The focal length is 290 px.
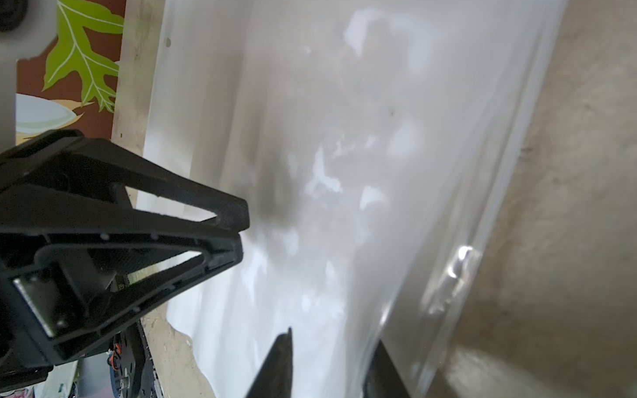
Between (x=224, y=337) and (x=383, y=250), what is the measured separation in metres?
0.14

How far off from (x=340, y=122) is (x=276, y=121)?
45 millimetres

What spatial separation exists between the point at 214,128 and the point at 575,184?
19.6 cm

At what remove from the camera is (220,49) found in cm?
20.0

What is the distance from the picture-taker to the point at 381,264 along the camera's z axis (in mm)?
106

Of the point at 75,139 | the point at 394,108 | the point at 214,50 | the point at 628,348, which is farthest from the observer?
the point at 214,50

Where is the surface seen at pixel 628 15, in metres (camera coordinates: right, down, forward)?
(0.066, -0.036, 0.059)

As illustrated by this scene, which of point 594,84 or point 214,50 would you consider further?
point 214,50

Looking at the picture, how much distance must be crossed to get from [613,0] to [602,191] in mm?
39

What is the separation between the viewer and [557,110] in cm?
6.8

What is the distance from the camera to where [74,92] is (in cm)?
50.9

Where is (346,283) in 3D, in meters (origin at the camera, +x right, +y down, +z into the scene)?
(0.011, 0.031, 0.119)

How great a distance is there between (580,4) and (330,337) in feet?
0.41

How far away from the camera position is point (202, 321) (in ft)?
0.73

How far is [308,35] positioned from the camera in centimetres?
13.0

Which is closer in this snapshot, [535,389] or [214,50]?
[535,389]

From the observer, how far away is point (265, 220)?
159mm

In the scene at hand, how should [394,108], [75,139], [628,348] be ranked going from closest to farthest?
[628,348]
[394,108]
[75,139]

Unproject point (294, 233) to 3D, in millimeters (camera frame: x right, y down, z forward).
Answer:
(-11, 15, 141)

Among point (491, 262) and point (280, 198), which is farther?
point (280, 198)

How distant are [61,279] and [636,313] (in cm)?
16.9

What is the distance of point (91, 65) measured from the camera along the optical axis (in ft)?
1.66

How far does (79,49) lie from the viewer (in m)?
0.49
